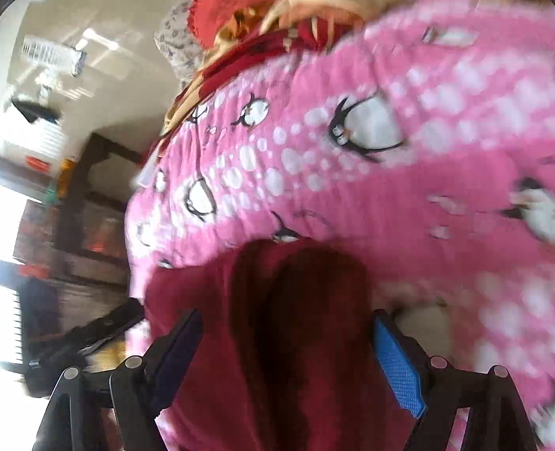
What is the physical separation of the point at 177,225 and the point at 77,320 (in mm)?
2334

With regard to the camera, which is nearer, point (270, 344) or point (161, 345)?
point (161, 345)

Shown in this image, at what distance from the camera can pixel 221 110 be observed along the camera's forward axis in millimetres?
255

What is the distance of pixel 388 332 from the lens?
0.088 metres

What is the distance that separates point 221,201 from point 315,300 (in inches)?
6.46

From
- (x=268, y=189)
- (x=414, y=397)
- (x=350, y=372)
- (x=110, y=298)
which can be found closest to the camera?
(x=414, y=397)

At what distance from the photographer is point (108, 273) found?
1.757 m

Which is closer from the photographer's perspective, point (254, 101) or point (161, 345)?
point (161, 345)

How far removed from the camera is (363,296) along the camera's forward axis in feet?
0.371

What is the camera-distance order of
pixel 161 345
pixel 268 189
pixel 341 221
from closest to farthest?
pixel 161 345 → pixel 341 221 → pixel 268 189

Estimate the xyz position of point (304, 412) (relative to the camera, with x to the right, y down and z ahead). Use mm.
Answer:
(13, 94, 97)

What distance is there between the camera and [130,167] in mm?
1569

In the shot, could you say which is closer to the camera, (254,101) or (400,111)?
(400,111)

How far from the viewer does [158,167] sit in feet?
1.089

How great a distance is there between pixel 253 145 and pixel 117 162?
1.783 m

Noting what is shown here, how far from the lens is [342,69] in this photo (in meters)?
0.162

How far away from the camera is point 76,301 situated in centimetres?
161.4

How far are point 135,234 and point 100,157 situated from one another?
133.6 centimetres

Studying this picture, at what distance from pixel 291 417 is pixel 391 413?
6.9 cm

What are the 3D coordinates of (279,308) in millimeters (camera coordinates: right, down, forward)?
(1, 41, 114)

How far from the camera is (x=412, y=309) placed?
12.6 cm

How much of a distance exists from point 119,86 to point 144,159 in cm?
64.7

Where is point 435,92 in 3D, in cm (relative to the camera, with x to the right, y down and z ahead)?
(10.1, -8.9, 11.5)
